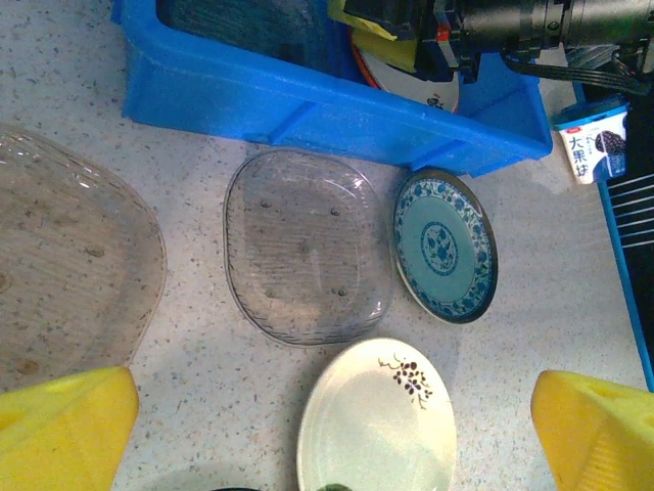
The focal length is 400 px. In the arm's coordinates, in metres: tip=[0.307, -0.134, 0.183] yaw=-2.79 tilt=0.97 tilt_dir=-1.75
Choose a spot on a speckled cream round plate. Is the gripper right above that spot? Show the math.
Speckled cream round plate: pixel (378, 432)
Going straight down, the gripper lands at: (156, 379)
Offset right in the image ~ 0.167 m
Offset up in the image ~ -0.038 m
Image right, in the arm's axes = (cos(yaw), sin(yaw)) = (cos(-2.79), sin(-2.79)) = (-0.939, -0.344)
Image up, in the arm's axes = (-sin(yaw), cos(yaw)) = (0.344, -0.939)
Move = offset right * image right + offset up * image up = 0.167 * (-0.939, -0.344) + (-0.038) * (0.344, -0.939) = (-0.170, -0.022) m
Goal = tip + move = (0.307, -0.134) + (-0.170, -0.022) = (0.137, -0.156) m
Distance to move = sqrt((-0.170)**2 + (-0.022)**2) = 0.171 m
Lined up (within 0.02 m)? 0.171 >= 0.02, so no
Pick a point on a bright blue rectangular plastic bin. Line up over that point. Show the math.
Bright blue rectangular plastic bin: pixel (191, 82)
Going straight down, the gripper lands at: (156, 379)
Offset right in the image ~ -0.018 m, ignoring height (the point only appears right of the landing spot because of the viewpoint)
Offset up in the image ~ 0.151 m
Image right, in the arm's axes = (cos(yaw), sin(yaw)) = (cos(-2.79), sin(-2.79)) = (-0.939, -0.344)
Image up, in the arm's axes = (-sin(yaw), cos(yaw)) = (0.344, -0.939)
Move = offset right * image right + offset up * image up = -0.018 * (-0.939, -0.344) + 0.151 * (0.344, -0.939) = (0.069, -0.136) m
Goal = tip + move = (0.307, -0.134) + (0.069, -0.136) = (0.376, -0.270) m
Distance to move = sqrt(0.069**2 + (-0.136)**2) = 0.153 m
Already lined up (within 0.02 m)? 0.153 >= 0.02, so no
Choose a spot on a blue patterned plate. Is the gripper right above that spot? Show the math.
Blue patterned plate: pixel (444, 234)
Going straight down, the gripper lands at: (156, 379)
Offset right in the image ~ 0.253 m
Offset up in the image ~ 0.138 m
Image right, in the arm's axes = (cos(yaw), sin(yaw)) = (cos(-2.79), sin(-2.79)) = (-0.939, -0.344)
Image up, in the arm's axes = (-sin(yaw), cos(yaw)) = (0.344, -0.939)
Move = offset right * image right + offset up * image up = 0.253 * (-0.939, -0.344) + 0.138 * (0.344, -0.939) = (-0.190, -0.217) m
Goal = tip + move = (0.307, -0.134) + (-0.190, -0.217) = (0.117, -0.351) m
Distance to move = sqrt((-0.190)**2 + (-0.217)**2) = 0.288 m
Lined up (within 0.02 m)? 0.288 >= 0.02, so no
